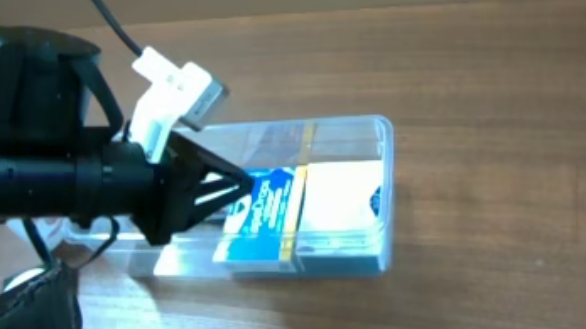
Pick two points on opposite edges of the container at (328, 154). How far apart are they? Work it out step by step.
Physical span ≈ 15.4 cm
Edges: (246, 123), (248, 275)
Span in pixels = sqrt((248 - 246)^2 + (275 - 123)^2) = 152 px
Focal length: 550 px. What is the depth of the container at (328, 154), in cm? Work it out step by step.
Depth = focal length * physical span / span in pixels = 550 * 15.4 / 152 = 55.7 cm
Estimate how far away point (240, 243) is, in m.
0.52
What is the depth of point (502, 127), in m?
0.62
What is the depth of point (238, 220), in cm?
53.2
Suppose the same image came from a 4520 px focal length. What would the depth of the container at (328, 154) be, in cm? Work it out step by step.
Depth = focal length * physical span / span in pixels = 4520 * 15.4 / 152 = 457.9 cm
